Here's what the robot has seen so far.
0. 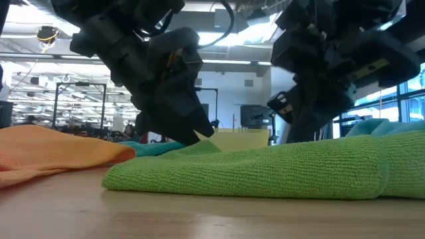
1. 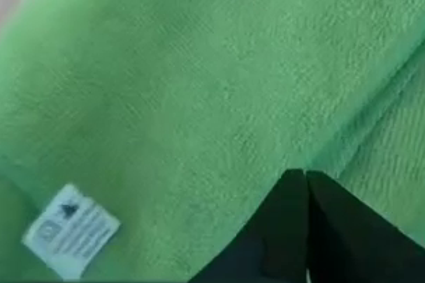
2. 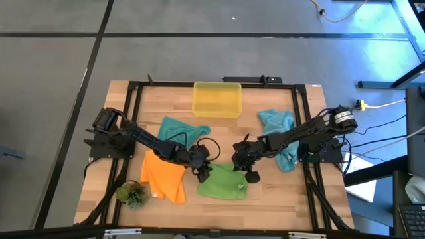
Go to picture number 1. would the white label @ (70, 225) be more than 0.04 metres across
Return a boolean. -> false
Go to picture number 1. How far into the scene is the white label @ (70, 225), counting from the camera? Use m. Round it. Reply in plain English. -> The depth is 0.14 metres.
